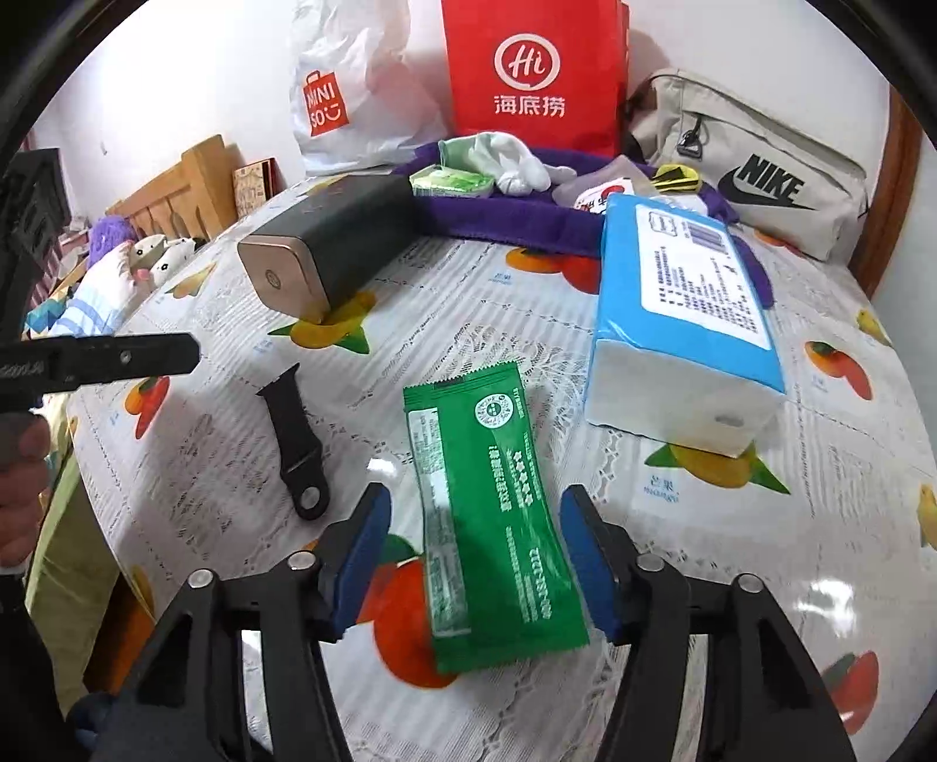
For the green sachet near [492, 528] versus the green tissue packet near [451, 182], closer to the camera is the green sachet.
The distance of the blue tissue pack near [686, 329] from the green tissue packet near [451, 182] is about 27.6cm.
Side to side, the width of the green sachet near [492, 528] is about 5.0cm.
